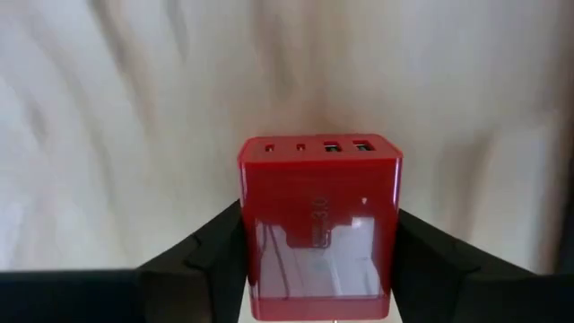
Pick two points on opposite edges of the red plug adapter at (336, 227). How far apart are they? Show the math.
Actual span ~ 4.1 cm
Opposite edges: (245, 227), (395, 227)
Span in the image = 395 - 245 = 150 px
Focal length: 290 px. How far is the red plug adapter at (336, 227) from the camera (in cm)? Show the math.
Distance from the camera = focal length * actual span / span in the image = 290 * 4.1 / 150 = 7.9 cm
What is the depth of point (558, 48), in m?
0.08
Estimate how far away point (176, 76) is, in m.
0.08
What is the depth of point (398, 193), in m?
0.08
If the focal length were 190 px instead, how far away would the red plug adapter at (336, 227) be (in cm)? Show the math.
Distance from the camera = focal length * actual span / span in the image = 190 * 4.1 / 150 = 5.2 cm
